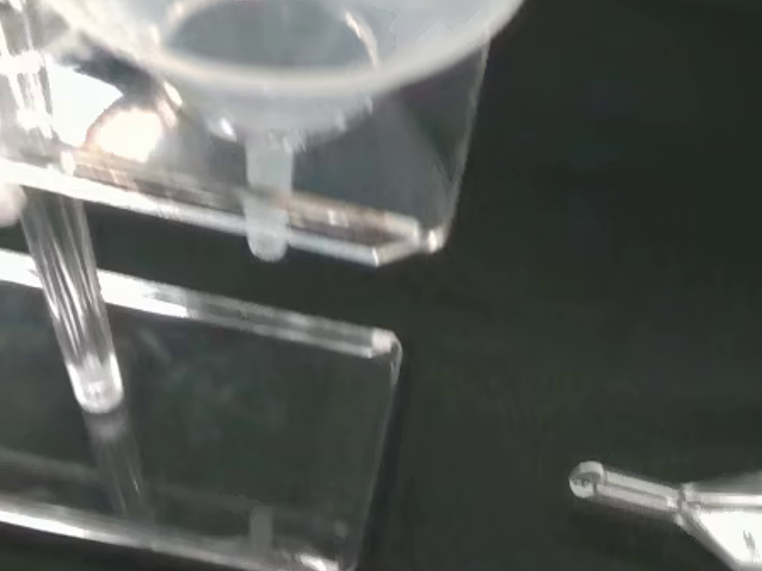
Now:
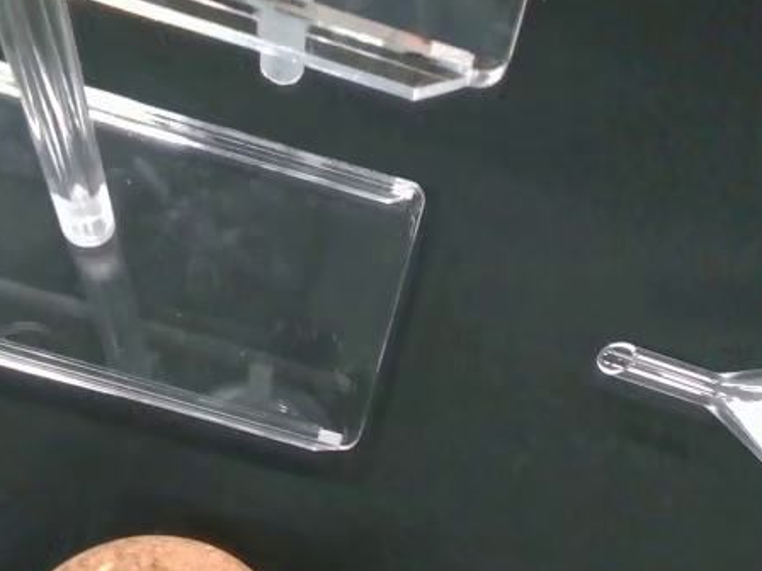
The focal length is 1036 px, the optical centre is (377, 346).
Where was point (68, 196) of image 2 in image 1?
[82, 366]
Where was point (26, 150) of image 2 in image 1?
[42, 330]
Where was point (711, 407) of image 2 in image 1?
[678, 520]
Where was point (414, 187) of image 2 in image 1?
[392, 340]
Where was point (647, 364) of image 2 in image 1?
[615, 484]
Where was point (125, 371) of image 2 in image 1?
[131, 520]
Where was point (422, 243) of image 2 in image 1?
[404, 388]
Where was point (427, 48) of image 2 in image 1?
[382, 220]
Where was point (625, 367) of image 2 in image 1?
[595, 489]
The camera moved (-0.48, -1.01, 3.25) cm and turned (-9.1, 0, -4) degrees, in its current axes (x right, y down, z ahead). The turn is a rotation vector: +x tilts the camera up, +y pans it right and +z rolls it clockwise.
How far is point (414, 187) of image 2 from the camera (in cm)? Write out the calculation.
Same point in image 1: (392, 340)
Lens distortion: small
Corrected for the turn = (392, 340) rotated by (9.1, 0, 4) degrees = (398, 175)
Shift in x = 398 - 414 = -16 px
Pixels from centre = 398 - 377 = 21 px
Depth = (focal length * move right - pixels from centre * move ahead) / shift = (1036 * (-0.48) - 21 * 3.25) / (-16) = (-497.28 - 68.25) / (-16) = -565.53 / (-16) = 35.3 cm
